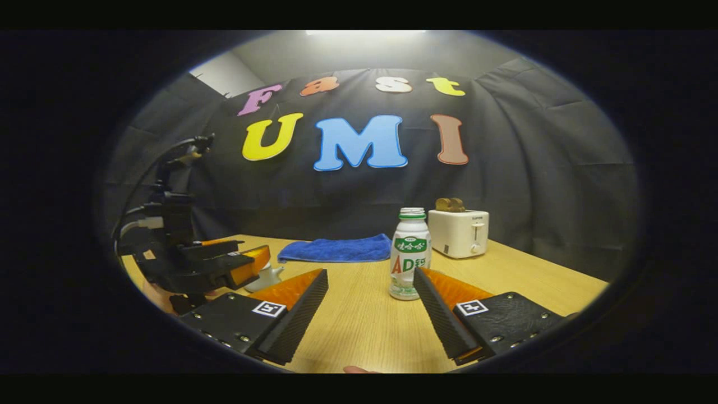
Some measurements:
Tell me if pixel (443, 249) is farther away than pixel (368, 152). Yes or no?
no

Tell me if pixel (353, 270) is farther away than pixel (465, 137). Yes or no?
no

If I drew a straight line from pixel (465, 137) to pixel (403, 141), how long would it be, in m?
around 0.313 metres

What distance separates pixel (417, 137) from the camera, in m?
around 0.565 metres

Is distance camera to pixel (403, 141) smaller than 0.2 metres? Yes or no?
no

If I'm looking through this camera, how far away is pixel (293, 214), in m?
around 0.636 metres

